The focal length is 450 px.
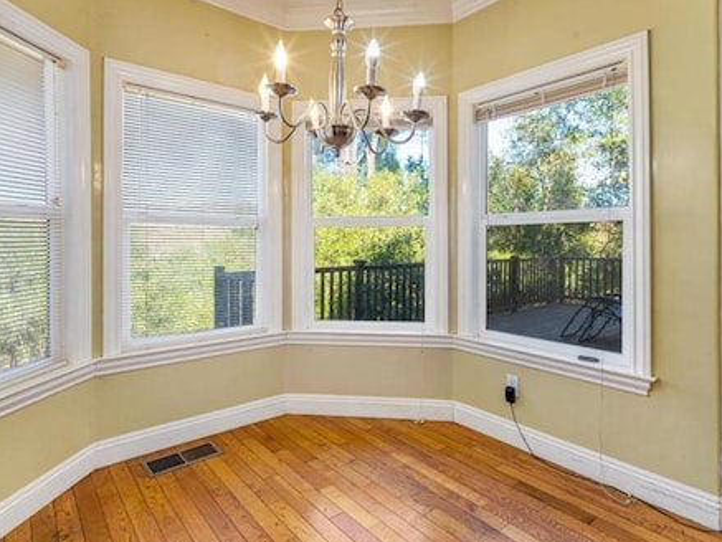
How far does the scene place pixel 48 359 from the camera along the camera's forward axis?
225cm

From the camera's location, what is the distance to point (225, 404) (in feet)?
9.52

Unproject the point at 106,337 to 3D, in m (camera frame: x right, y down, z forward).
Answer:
(-1.33, 0.34, 2.46)

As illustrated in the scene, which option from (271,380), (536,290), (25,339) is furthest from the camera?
(271,380)

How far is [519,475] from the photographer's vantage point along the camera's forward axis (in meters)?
2.32

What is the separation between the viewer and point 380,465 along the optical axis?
8.04ft

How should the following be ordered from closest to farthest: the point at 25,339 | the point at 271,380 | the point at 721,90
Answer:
1. the point at 721,90
2. the point at 25,339
3. the point at 271,380

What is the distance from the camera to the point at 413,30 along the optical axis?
2.85 metres

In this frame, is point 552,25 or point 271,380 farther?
point 271,380

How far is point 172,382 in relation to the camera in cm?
270

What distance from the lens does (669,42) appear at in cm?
187

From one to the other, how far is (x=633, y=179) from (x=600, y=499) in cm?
150

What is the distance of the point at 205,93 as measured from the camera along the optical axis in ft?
8.77

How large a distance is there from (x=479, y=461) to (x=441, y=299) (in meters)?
0.97

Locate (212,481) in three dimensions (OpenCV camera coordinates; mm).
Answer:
(-731, 1039, 2334)

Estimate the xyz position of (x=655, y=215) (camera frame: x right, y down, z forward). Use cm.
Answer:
(134, -25, 197)

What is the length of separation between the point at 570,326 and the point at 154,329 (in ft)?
7.70

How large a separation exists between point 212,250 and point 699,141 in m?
2.60

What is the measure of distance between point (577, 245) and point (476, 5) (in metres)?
1.61

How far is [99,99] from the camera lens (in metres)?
2.34

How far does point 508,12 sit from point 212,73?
1804 millimetres

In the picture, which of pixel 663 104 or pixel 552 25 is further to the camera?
pixel 552 25
